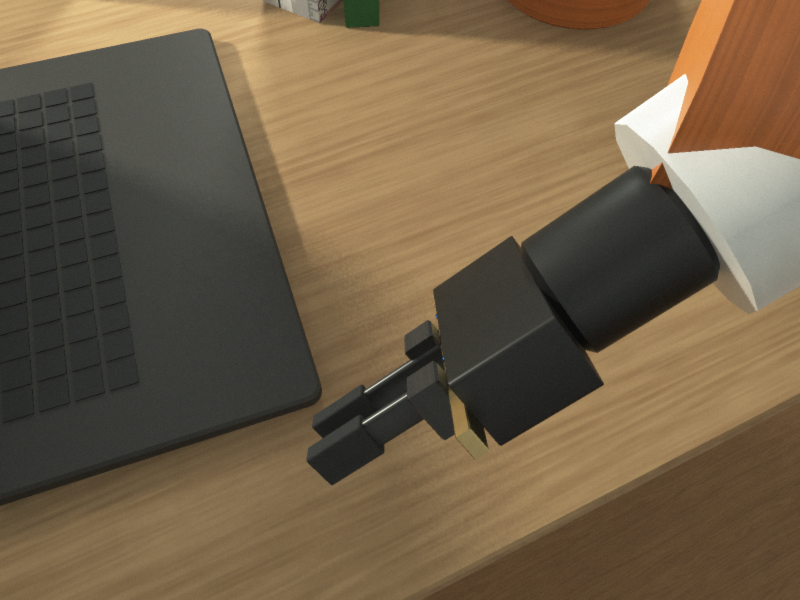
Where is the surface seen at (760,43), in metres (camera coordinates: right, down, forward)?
(0.098, -0.070, 0.175)

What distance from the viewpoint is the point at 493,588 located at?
3.027 feet

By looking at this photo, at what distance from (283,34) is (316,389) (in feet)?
1.090

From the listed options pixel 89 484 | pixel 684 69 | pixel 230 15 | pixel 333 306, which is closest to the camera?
pixel 684 69

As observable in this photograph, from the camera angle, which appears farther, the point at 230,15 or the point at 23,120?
the point at 230,15

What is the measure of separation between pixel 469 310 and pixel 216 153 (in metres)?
0.285

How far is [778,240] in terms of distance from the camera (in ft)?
0.631

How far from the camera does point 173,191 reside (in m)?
0.439

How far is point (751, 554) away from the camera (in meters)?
0.950

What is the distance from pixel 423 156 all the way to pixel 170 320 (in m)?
0.214

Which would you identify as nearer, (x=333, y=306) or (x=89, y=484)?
(x=89, y=484)

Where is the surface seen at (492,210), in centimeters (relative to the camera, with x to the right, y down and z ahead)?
(6.4, -6.2, 44.9)

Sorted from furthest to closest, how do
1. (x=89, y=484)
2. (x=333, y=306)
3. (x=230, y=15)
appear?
(x=230, y=15) → (x=333, y=306) → (x=89, y=484)

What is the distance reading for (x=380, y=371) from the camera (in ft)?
1.261

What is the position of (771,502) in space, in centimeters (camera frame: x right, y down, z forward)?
(57.1, 31.1, 99.0)

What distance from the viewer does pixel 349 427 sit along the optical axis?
25.3 cm

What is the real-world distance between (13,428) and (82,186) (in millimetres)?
173

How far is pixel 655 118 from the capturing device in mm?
209

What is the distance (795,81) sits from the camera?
0.574 ft

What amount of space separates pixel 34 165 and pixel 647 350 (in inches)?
16.88

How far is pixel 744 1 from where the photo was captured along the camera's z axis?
17.3 cm

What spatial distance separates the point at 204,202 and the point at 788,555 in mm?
980

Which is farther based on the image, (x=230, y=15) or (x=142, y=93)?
(x=230, y=15)
